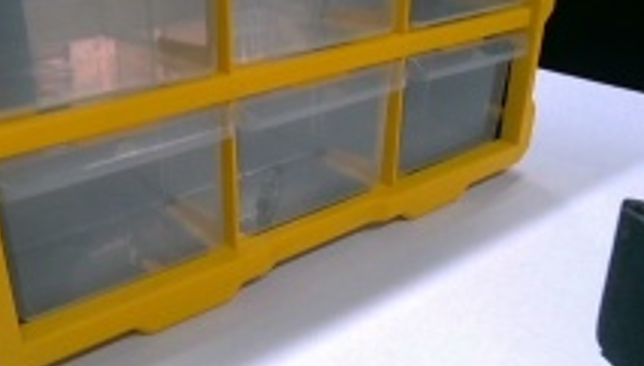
[request] quick check: point [10, 173] or point [318, 355] closer to cam?
[reply] Point [10, 173].
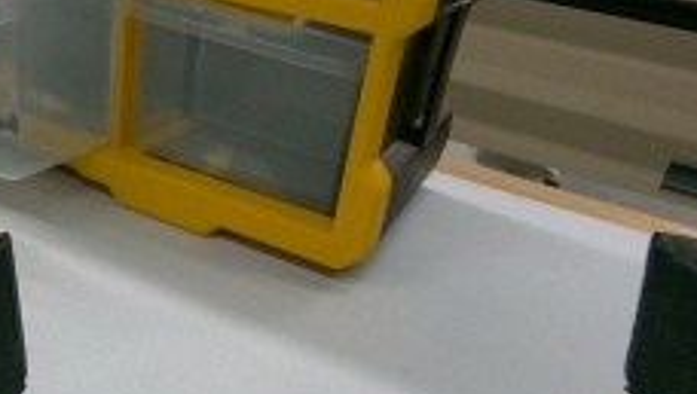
[request] quick check: point [276, 352] or point [239, 108] closer to cam?
[reply] Point [276, 352].
